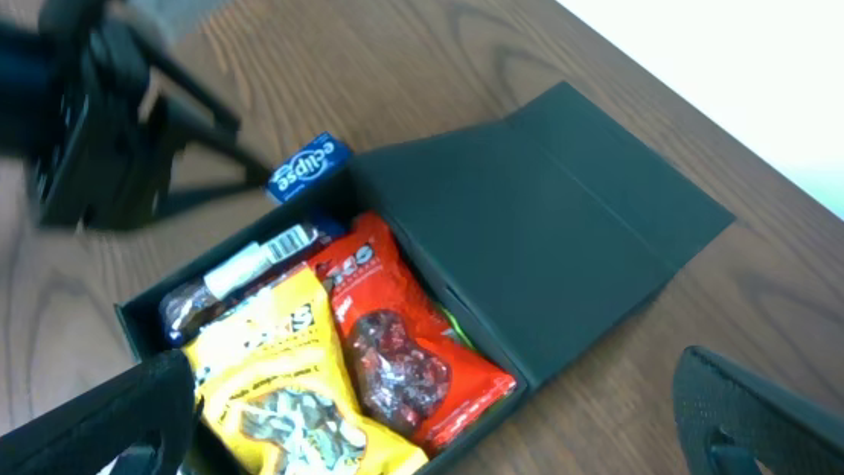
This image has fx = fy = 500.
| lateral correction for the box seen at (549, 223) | right |
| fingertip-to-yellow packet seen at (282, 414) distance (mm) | 235 |
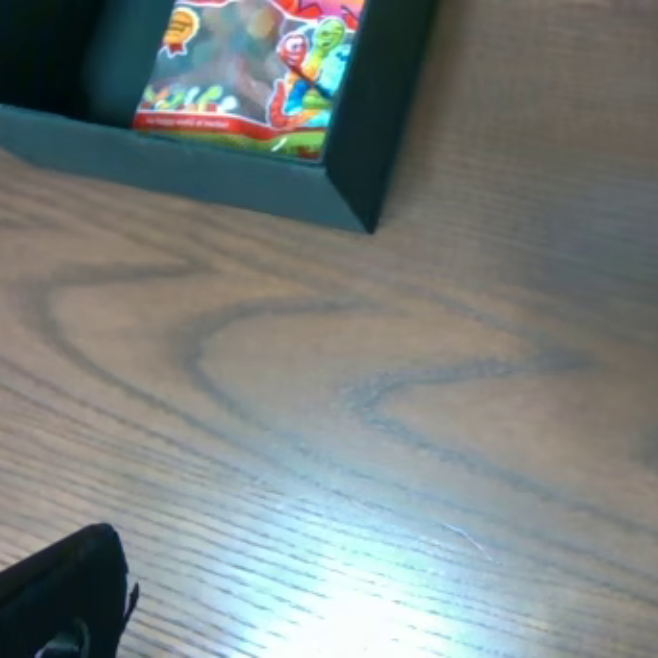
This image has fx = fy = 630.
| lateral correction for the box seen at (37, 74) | left |
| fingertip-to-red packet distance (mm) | 296 |
